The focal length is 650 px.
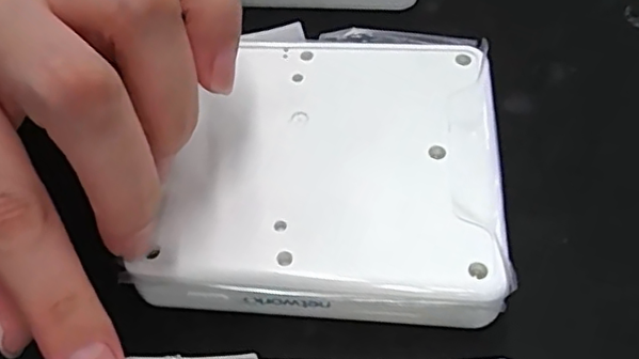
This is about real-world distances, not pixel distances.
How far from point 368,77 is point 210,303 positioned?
8.0cm

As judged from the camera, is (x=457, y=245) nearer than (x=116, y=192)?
No

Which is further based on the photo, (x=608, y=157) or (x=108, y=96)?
(x=608, y=157)

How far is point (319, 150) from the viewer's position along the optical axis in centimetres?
18.0

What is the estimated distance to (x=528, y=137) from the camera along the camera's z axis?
203 mm

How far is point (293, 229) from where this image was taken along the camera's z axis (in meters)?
0.166

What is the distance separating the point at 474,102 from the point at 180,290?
9.5 centimetres

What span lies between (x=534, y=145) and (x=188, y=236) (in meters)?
0.107

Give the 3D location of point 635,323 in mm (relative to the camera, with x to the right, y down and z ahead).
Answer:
(79, 36, 170)

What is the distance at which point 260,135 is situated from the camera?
18.3 cm

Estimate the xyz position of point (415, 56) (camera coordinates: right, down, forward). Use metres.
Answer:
(0.029, -0.037, 0.198)

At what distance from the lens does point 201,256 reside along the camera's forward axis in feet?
0.533

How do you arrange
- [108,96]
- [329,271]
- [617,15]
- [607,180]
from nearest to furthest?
[108,96], [329,271], [607,180], [617,15]

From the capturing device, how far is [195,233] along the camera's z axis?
165mm

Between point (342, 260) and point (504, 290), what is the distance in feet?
0.124

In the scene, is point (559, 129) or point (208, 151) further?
point (559, 129)

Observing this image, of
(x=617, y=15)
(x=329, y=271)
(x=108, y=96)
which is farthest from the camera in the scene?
(x=617, y=15)

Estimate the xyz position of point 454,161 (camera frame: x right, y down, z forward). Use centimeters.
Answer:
(3.6, -0.5, 17.6)

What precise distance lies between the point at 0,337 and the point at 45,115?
0.201ft

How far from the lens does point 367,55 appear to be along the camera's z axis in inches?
7.86

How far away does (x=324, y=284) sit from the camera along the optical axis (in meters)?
0.159

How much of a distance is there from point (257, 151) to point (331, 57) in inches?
1.61

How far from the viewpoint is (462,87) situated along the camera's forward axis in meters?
0.190
